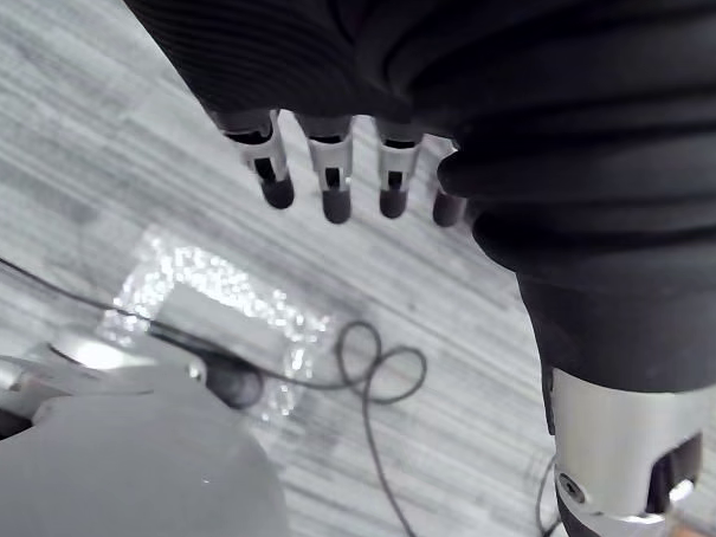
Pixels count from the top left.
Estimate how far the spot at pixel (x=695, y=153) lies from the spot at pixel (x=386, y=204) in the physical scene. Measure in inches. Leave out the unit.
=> 5.8
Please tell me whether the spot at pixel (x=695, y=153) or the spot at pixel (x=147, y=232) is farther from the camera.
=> spot at pixel (x=147, y=232)
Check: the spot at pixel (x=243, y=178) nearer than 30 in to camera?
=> Yep
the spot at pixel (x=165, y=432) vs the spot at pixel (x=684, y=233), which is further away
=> spot at pixel (x=165, y=432)
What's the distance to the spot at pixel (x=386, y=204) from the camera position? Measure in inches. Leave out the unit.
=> 7.3
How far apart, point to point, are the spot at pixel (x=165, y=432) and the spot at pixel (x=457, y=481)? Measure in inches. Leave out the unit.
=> 22.8
